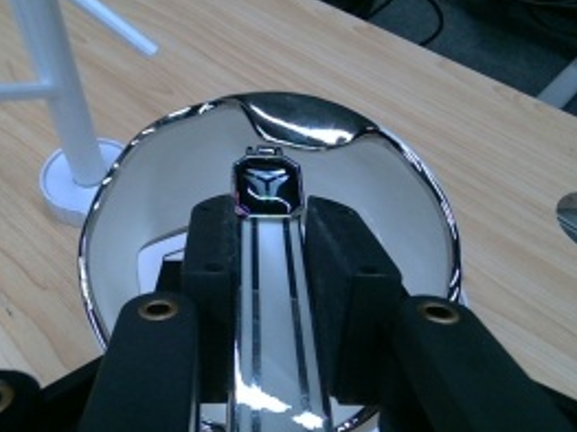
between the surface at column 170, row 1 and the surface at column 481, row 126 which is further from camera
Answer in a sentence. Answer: Comparing the surface at column 481, row 126 and the surface at column 170, row 1, the more distant object is the surface at column 170, row 1.
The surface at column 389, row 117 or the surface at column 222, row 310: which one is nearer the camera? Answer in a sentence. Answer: In this photo, of the surface at column 389, row 117 and the surface at column 222, row 310, the one closer to the camera is the surface at column 222, row 310.
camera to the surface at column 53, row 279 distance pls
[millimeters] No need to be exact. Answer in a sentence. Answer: Seen from the camera, the surface at column 53, row 279 lies at a depth of 245 mm.
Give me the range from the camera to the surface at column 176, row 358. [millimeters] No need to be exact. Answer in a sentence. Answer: The depth at the surface at column 176, row 358 is 61 mm.
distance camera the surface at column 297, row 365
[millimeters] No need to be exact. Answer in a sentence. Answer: As far as I can tell, the surface at column 297, row 365 is 83 mm from the camera.
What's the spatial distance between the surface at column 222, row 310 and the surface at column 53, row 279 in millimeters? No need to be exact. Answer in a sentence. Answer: The distance of the surface at column 222, row 310 from the surface at column 53, row 279 is about 205 mm.
